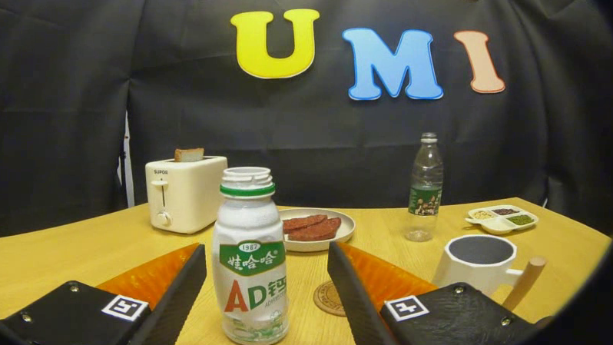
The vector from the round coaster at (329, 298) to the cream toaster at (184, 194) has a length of 345 mm.
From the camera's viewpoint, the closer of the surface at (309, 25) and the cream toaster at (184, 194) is the cream toaster at (184, 194).
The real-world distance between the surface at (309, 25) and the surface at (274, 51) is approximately 172 mm.
